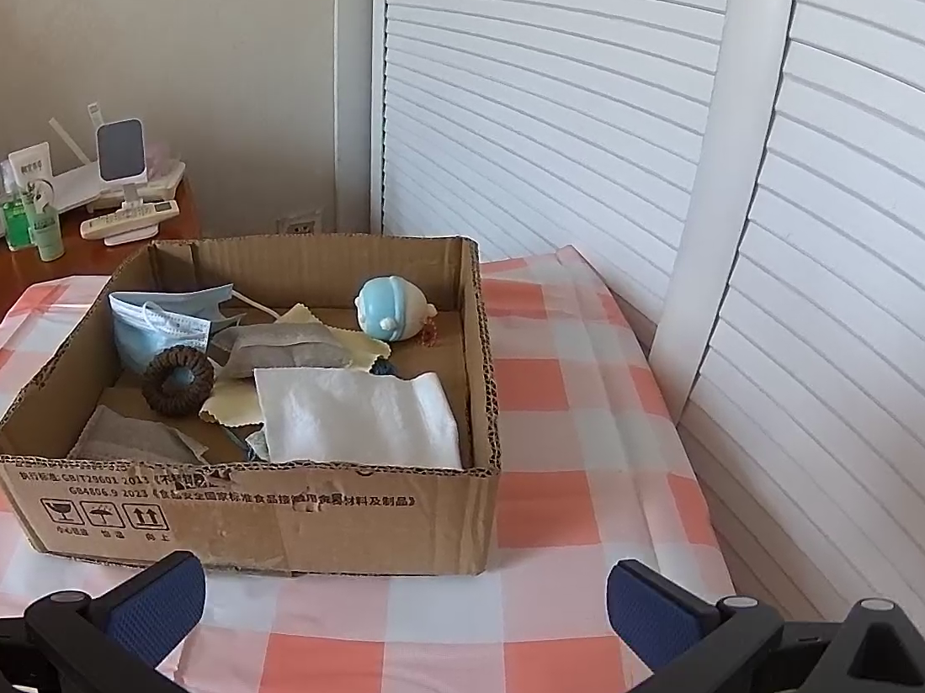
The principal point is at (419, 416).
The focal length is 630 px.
Assuming the axes x right, y down, z forward, what is the location of the blue-and-white soft toy in millimeters relative to the camera?
Answer: [-9, -73, 418]
Estimate where the blue face mask is relative to the camera in 3D, returning x, y, z in millimeters with axes x right, y down, z forward.
Answer: [-162, -59, 370]
